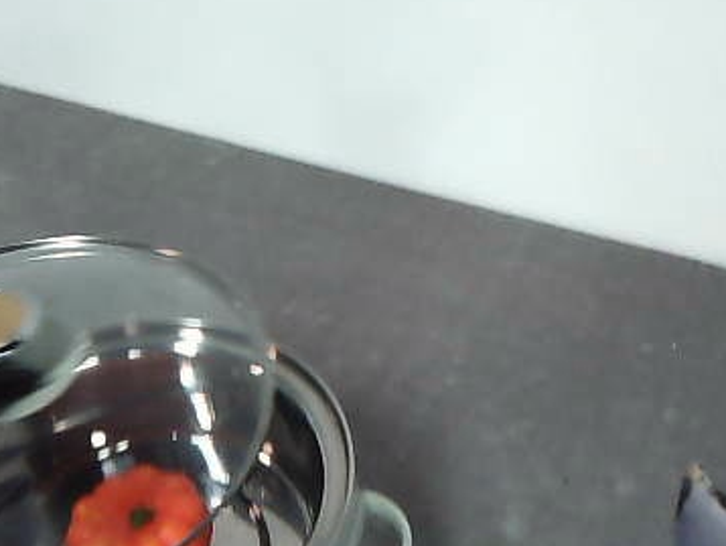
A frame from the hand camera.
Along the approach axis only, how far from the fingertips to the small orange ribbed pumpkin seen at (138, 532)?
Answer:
30.5cm forward.
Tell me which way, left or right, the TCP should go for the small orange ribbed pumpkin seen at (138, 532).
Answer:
The small orange ribbed pumpkin seen at (138, 532)? left.
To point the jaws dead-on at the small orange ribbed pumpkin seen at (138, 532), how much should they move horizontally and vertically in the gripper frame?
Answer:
Move the gripper 11.9cm left and 21.2cm down.
